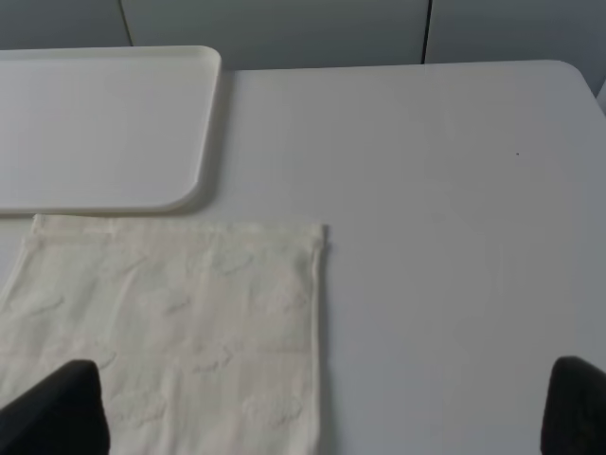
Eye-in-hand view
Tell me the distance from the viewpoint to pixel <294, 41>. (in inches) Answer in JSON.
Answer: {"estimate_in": 26.3}
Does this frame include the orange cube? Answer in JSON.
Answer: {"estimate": false}
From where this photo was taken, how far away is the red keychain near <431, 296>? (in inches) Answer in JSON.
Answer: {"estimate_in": null}
